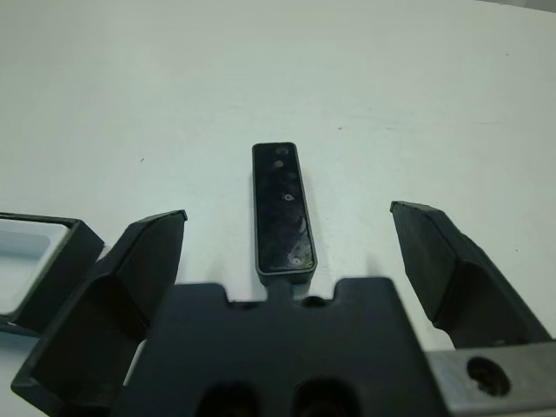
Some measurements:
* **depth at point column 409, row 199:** 157 mm
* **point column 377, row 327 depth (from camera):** 51 mm
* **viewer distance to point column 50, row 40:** 298 mm
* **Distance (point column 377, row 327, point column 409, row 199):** 126 mm
